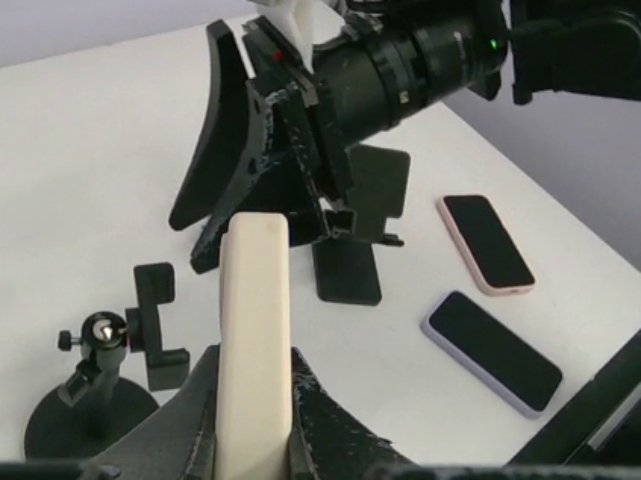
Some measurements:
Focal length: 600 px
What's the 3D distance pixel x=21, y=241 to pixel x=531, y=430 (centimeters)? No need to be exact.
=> 54 centimeters
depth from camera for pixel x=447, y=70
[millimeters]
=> 321 millimeters
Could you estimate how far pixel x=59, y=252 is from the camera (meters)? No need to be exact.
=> 0.56 meters
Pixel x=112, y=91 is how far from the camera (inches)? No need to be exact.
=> 29 inches
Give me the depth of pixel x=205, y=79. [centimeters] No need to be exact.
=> 80 centimeters
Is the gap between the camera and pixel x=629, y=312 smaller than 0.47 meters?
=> no
